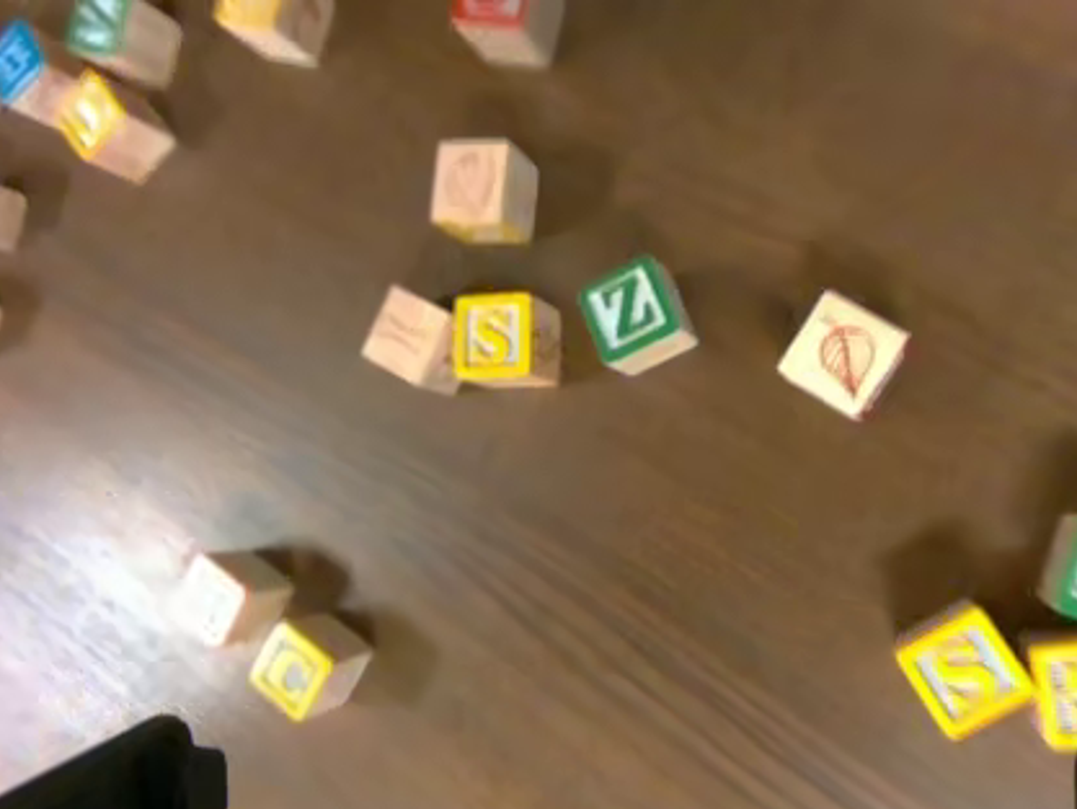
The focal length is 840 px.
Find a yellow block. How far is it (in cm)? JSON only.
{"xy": [969, 681], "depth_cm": 25.8}
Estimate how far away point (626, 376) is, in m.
0.330
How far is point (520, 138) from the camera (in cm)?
34.7
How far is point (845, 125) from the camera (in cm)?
30.8
